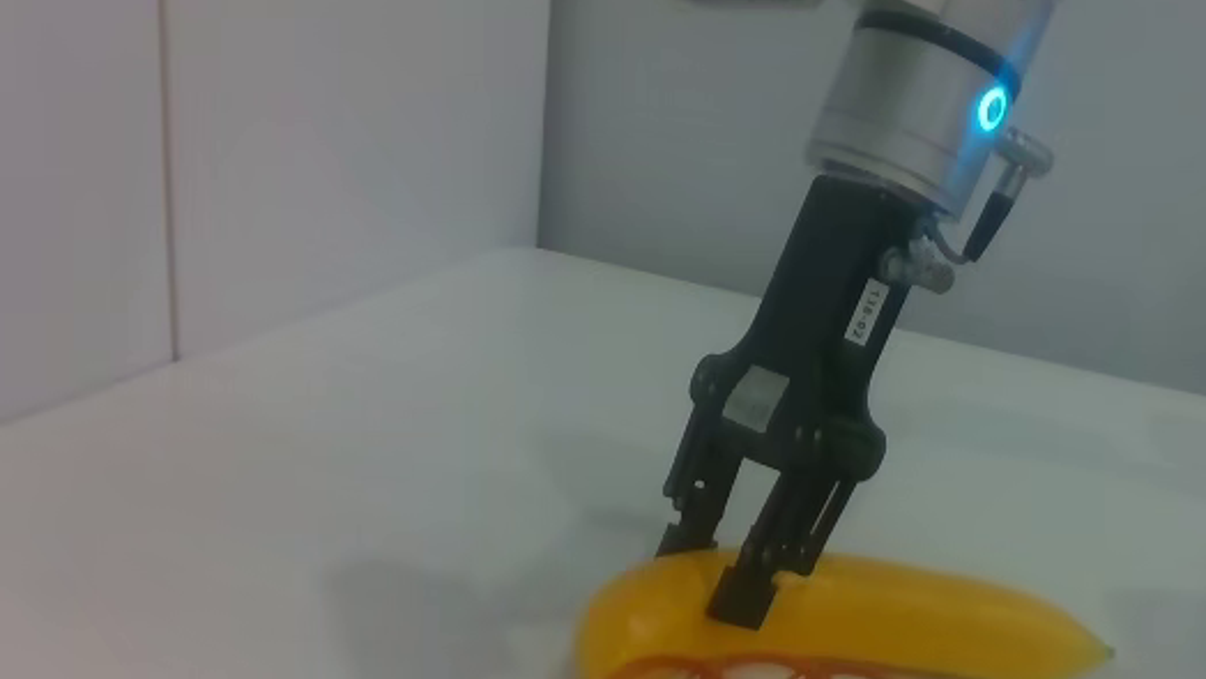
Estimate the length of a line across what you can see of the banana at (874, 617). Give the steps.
Physical size ≈ 18.8 cm
Opposite edges: (580, 619), (1073, 616)
Apparent size = √((1073 − 580)² + (619 − 616)²) = 493 px
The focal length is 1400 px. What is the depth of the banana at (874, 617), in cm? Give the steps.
Distance = focal length × physical size / apparent size = 1400 × 18.8 / 493 = 53.4 cm
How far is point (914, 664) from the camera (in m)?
0.519
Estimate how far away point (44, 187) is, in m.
0.628
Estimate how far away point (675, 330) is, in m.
0.912
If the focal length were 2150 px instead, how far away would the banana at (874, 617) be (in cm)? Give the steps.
Distance = focal length × physical size / apparent size = 2150 × 18.8 / 493 = 82.0 cm
